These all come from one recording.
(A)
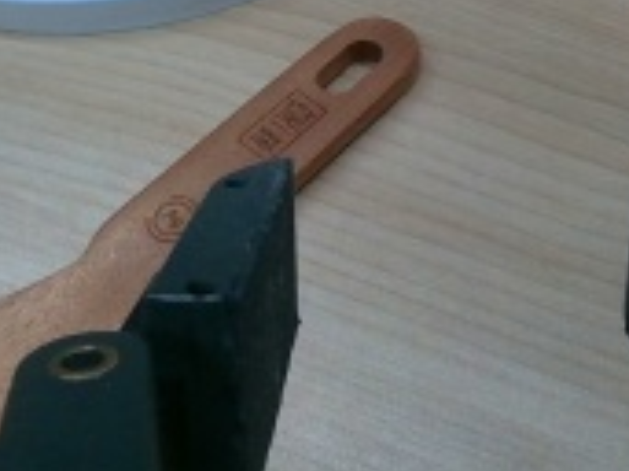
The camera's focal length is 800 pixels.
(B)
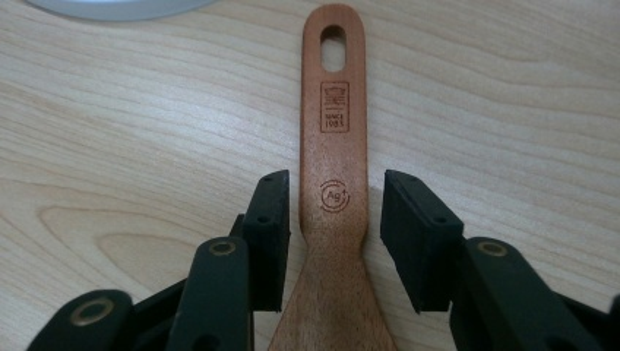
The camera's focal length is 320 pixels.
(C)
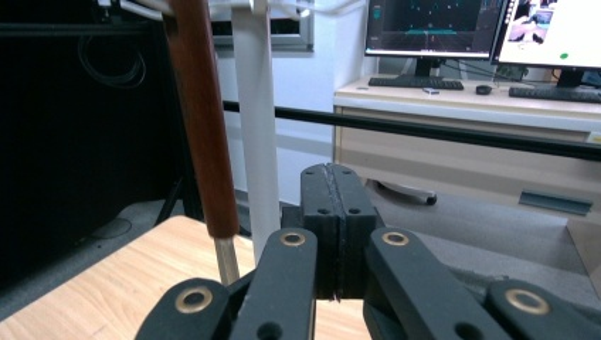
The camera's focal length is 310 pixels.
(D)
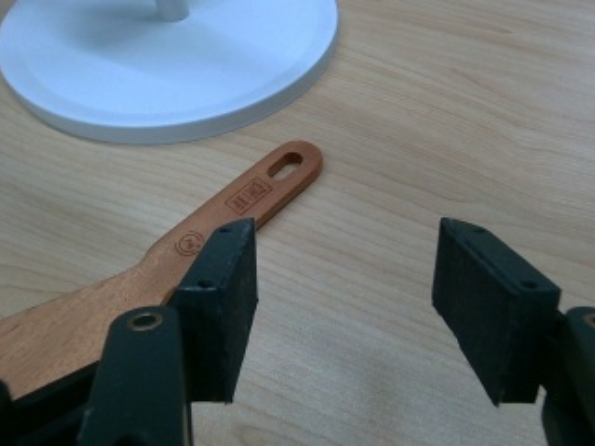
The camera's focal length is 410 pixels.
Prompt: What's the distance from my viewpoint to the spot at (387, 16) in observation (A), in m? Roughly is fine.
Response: Somewhere near 0.21 m.

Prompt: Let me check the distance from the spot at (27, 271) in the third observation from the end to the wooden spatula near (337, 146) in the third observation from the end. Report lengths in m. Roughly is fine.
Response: ~0.13 m

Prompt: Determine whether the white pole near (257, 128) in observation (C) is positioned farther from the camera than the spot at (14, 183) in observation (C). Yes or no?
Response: No.

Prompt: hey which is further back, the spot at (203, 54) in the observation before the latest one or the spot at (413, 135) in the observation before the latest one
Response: The spot at (413, 135) in the observation before the latest one is farther.

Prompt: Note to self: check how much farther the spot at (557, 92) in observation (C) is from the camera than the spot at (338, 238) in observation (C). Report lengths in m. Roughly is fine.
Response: The spot at (557, 92) in observation (C) is farther by 1.16 m.

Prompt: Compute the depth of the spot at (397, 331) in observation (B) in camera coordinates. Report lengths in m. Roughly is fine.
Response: The spot at (397, 331) in observation (B) sits about 0.11 m away.

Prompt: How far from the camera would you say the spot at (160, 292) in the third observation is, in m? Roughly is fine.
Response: The camera is 0.52 m from the spot at (160, 292) in the third observation.

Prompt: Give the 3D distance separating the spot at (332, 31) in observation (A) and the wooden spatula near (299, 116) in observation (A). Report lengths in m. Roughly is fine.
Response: Just about 0.04 m.

